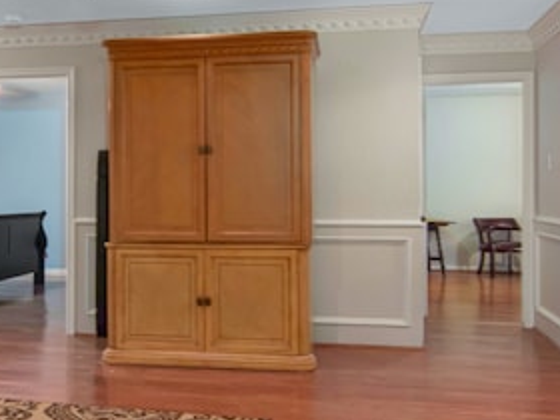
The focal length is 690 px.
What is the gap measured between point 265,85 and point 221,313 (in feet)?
4.87

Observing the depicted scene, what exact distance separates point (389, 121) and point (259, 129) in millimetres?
1147

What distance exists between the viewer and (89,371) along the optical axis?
13.8 feet

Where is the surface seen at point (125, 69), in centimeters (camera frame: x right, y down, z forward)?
(-103, -93, 448)

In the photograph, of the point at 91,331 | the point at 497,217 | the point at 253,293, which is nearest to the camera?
the point at 253,293

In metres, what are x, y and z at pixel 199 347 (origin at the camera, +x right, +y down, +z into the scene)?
(-0.53, 0.89, 4.44)

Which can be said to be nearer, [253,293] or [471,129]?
[253,293]

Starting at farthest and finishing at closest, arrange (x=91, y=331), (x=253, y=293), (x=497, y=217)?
(x=497, y=217)
(x=91, y=331)
(x=253, y=293)

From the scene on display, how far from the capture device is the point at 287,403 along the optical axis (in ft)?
12.1

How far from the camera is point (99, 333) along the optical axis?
5167 millimetres

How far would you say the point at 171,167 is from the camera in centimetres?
447

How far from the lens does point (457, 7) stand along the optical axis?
510cm

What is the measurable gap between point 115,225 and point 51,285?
4112mm

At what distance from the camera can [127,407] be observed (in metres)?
3.51

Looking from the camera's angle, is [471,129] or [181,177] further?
[471,129]

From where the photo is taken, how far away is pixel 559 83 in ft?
17.5

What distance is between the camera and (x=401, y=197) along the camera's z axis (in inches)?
203

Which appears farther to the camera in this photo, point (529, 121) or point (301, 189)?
point (529, 121)

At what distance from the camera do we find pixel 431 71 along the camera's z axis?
6.03 metres

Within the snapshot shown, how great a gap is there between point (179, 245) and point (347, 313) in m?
1.46

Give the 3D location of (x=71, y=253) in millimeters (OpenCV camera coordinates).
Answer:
(-1662, 342, 5315)

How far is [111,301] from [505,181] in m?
7.23

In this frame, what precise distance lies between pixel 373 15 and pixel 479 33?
4.25 feet
